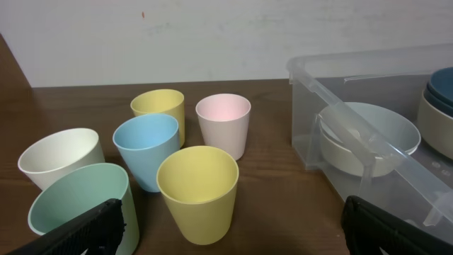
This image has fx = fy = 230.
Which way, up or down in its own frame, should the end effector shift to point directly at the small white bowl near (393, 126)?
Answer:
Down
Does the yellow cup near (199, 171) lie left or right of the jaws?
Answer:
Left
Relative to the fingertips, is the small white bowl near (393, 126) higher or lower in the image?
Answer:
Higher
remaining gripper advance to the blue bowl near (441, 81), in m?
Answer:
Approximately 0.24 m
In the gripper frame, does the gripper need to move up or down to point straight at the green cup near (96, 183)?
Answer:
Down
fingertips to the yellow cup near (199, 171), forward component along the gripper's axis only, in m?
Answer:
Approximately 0.14 m
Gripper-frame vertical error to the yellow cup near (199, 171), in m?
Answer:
Down 0.08 m
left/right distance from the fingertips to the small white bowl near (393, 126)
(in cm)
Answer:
Right 22 cm
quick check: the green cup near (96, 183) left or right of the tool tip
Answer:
Left
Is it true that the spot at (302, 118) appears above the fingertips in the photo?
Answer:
Yes
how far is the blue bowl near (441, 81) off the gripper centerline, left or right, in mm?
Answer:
Right 290 mm
